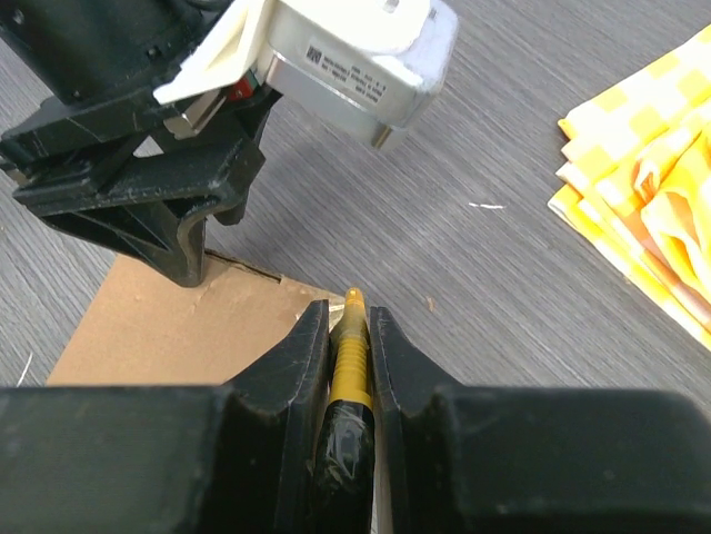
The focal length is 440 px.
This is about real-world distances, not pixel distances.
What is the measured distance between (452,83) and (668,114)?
0.145 metres

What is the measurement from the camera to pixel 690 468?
1.20 inches

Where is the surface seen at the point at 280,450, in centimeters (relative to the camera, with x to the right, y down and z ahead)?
(-0.9, 2.1, 5.1)

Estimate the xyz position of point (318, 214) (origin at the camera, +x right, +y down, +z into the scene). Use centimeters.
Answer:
(-2.5, -3.3, 27.7)

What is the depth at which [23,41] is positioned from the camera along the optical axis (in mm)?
121

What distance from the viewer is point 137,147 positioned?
0.153 m

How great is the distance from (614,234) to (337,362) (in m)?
0.232

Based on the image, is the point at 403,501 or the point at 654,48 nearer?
the point at 403,501

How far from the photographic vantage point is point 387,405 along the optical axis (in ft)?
0.225

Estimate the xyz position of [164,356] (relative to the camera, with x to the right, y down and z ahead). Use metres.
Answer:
(-0.096, 0.045, 0.217)

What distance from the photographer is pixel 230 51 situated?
0.115 meters

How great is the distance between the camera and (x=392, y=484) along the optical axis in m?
0.061

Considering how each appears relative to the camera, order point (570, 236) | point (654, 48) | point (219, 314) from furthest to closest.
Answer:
point (654, 48) → point (570, 236) → point (219, 314)

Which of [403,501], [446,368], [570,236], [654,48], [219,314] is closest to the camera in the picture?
[403,501]

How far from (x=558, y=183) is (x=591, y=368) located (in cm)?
11.9

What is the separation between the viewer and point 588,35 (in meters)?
0.323

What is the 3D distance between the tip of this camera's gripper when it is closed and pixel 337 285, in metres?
0.114

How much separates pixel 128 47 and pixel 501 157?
232 millimetres

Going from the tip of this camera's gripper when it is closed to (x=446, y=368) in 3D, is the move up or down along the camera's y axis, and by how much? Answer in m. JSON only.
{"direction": "down", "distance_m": 0.040}

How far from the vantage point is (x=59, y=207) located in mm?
155

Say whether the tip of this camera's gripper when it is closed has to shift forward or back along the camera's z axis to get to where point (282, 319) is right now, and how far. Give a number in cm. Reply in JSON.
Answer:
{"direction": "forward", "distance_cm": 7.3}

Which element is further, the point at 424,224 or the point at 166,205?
the point at 424,224

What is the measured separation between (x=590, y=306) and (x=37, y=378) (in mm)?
325

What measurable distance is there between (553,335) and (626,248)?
7.3 centimetres

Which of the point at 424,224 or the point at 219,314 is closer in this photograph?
the point at 219,314

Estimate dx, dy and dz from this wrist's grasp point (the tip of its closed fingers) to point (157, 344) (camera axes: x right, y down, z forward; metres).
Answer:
(-0.098, 0.021, 0.070)

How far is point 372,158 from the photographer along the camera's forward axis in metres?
0.290
